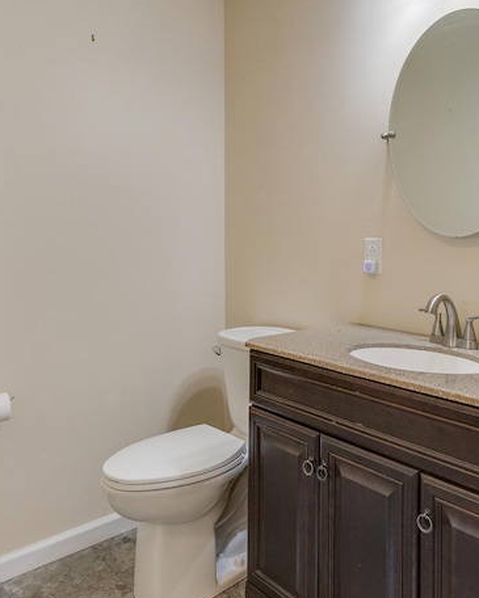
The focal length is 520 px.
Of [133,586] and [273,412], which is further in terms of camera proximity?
[133,586]

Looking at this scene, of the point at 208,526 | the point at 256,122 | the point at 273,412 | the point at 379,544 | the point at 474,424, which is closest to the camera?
the point at 474,424

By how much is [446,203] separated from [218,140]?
4.10ft

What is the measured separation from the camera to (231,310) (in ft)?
8.22

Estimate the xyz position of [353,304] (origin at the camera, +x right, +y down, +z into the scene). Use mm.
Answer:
(425, 17, 1891)

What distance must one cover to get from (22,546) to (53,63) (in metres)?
1.78

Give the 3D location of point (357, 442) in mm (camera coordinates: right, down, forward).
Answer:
(294, 346, 1289)

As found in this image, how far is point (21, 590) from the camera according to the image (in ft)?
6.53

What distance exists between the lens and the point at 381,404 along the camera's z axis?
122cm

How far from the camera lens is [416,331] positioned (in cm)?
167

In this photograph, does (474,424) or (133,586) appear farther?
(133,586)

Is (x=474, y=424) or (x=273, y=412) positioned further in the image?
(x=273, y=412)

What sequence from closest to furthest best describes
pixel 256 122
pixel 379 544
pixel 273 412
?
pixel 379 544 < pixel 273 412 < pixel 256 122

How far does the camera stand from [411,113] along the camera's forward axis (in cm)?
161

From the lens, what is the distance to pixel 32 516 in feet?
6.93

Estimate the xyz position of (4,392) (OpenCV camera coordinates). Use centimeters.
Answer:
(-82, 32, 199)

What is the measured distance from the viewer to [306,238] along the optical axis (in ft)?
6.76

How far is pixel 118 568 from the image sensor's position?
81.8 inches

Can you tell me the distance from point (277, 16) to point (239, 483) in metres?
1.90

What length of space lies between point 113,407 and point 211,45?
65.5 inches

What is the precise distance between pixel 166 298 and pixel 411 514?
4.78 ft

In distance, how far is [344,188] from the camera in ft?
6.15

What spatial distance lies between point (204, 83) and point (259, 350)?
1.41m
